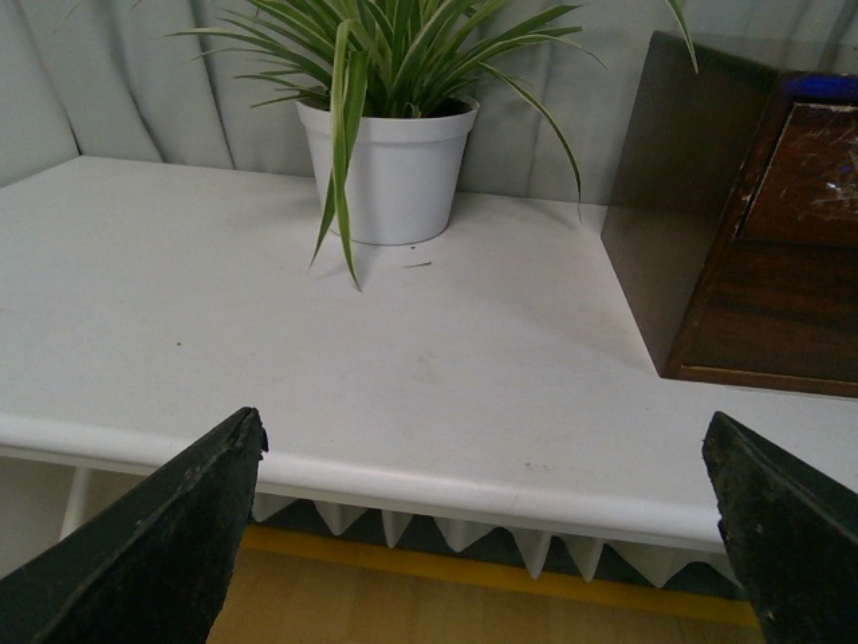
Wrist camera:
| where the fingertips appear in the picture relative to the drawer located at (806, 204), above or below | below |
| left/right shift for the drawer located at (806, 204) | right 21 cm |
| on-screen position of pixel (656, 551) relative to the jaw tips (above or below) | below |
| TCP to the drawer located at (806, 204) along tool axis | 23 cm |
